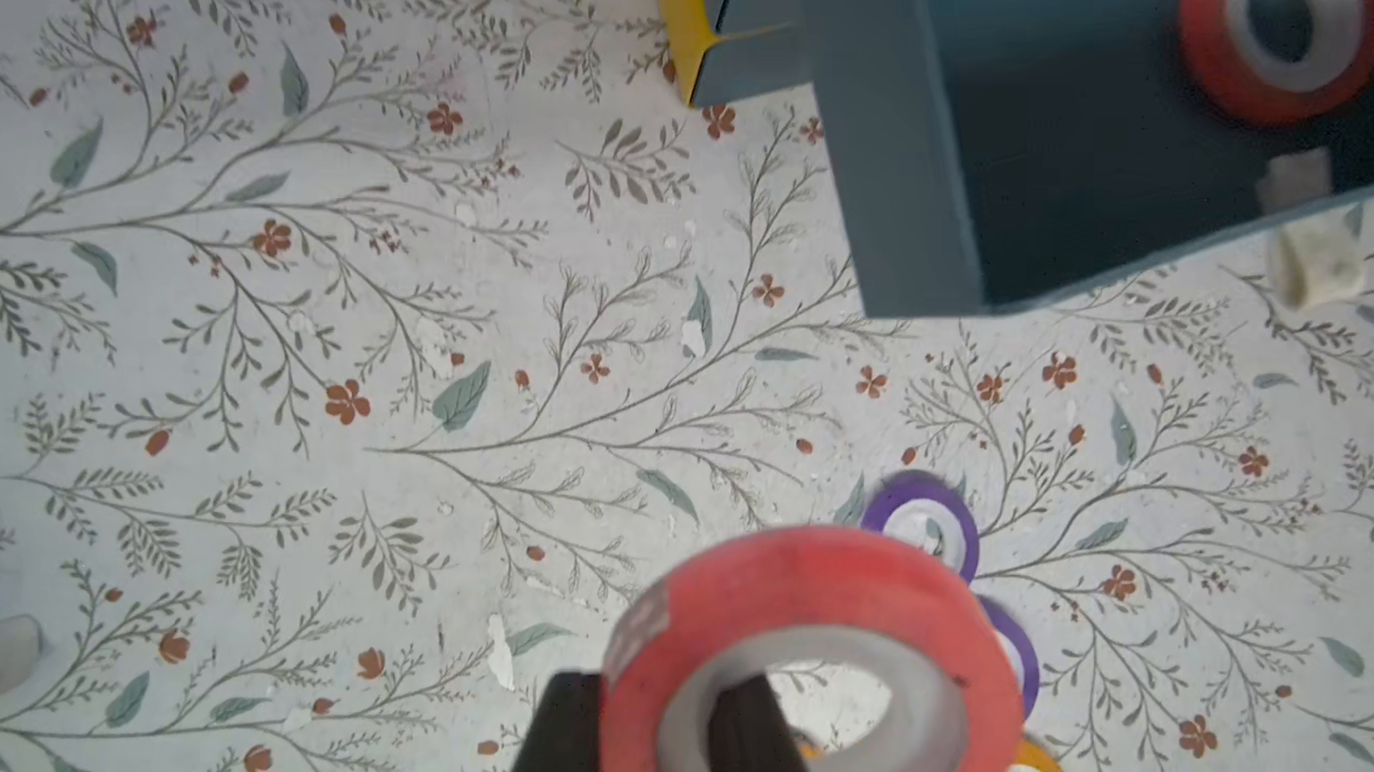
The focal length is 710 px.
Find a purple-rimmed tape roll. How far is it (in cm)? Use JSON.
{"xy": [916, 507], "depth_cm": 31.8}
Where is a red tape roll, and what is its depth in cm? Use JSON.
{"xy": [1224, 72], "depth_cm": 18.0}
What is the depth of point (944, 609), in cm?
8.4
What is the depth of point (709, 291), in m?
0.324
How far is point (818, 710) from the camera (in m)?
0.311
